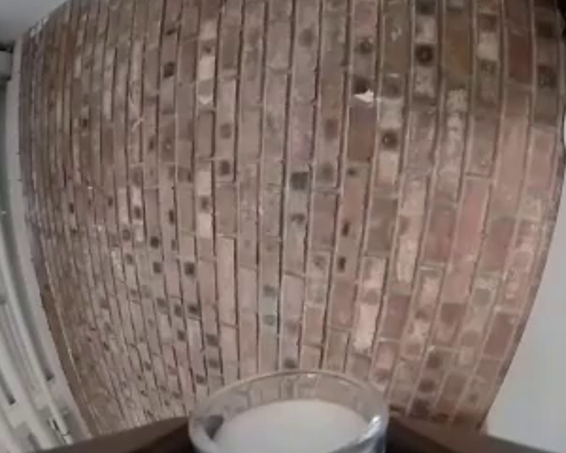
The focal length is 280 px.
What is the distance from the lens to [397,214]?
0.529 meters

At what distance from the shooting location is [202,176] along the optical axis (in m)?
0.669

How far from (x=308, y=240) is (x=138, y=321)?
2.107ft

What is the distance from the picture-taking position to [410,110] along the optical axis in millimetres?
498

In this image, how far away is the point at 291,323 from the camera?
25.24 inches

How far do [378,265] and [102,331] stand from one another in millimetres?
1013

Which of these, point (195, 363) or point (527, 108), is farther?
point (195, 363)

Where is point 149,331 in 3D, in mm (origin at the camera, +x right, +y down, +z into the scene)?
(-433, 324, 830)

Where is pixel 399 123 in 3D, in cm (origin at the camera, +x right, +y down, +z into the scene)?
(21.1, -19.5, 50.8)

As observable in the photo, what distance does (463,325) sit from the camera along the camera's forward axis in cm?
50.2

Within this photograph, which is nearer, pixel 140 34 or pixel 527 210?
pixel 527 210

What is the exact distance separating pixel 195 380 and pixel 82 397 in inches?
38.03

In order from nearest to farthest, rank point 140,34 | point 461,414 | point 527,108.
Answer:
point 527,108
point 461,414
point 140,34

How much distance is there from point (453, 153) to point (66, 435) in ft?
6.697

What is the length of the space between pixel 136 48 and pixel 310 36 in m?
0.480

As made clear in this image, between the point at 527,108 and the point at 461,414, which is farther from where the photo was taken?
the point at 461,414

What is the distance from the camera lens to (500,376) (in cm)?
47.6

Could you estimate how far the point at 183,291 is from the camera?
0.744m

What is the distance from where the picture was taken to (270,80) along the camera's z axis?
22.95 inches

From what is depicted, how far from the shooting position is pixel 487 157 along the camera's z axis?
0.458 metres

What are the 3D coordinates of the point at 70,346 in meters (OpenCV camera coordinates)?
(-1.003, 0.517, 1.082)

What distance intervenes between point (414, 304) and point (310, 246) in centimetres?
24.8

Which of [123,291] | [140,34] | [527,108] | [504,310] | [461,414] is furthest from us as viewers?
[123,291]
